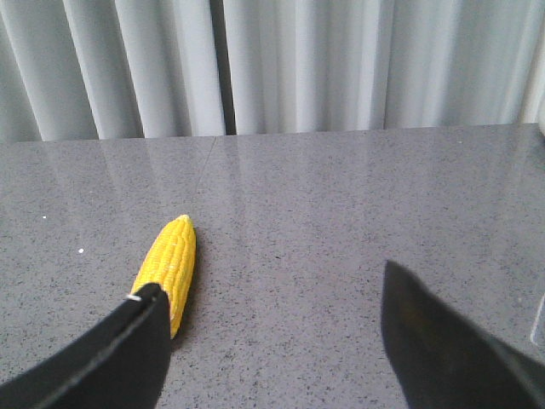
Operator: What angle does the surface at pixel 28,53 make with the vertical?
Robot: 3°
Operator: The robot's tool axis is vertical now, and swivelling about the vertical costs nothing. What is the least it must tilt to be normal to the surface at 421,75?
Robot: 88°
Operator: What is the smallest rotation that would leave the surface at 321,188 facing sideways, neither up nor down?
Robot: 90°
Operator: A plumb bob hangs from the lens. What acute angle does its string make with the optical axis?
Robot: 58°
